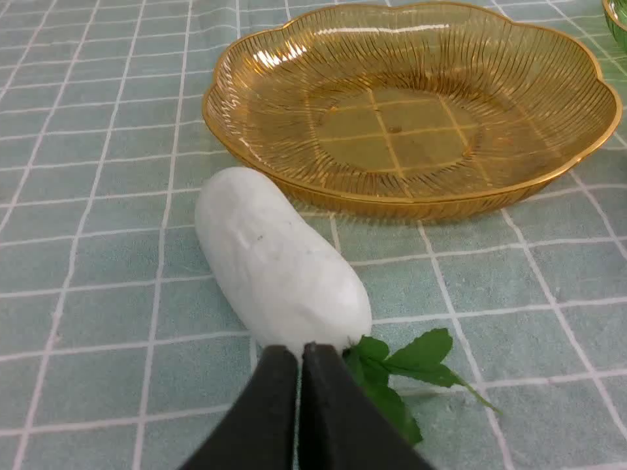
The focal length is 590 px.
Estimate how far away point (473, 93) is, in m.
0.417
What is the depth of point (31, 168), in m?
0.388
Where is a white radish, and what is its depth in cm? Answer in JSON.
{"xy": [277, 261], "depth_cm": 23.7}
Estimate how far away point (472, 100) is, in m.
0.411
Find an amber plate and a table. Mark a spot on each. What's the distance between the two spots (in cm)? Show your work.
Amber plate: pixel (420, 207), depth ≈ 29.2 cm
Table: pixel (29, 261), depth ≈ 32.1 cm
Difference across the image ≈ 20.8 cm
Depth difference = 32.1 - 29.2 = 2.9 cm
Straight-line distance = √(difference across the image² + depth difference²) = √(20.8² + 2.9²) = 21.0 cm
